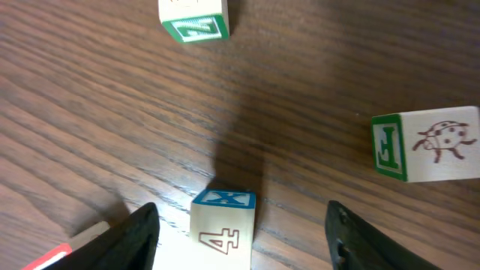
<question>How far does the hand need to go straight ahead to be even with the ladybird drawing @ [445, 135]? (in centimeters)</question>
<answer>It's 2.0 centimeters.</answer>
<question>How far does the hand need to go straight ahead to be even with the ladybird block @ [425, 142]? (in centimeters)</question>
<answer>It's 1.9 centimeters.</answer>
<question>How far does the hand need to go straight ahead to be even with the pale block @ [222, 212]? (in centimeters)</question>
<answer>It's 1.3 centimeters.</answer>
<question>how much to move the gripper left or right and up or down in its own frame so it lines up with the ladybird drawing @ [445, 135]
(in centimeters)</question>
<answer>It's 8.6 centimeters right and 2.9 centimeters up in the gripper's frame.</answer>
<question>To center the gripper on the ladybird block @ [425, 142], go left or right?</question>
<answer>Right, I think.</answer>
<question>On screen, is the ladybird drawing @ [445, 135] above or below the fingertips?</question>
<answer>The ladybird drawing @ [445, 135] appears above the fingertips in the photo.</answer>
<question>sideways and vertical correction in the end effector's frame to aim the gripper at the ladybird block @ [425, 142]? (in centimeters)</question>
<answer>To center the ladybird block @ [425, 142] on the tool axis, the gripper moves 7.9 centimeters right and 2.6 centimeters up.</answer>
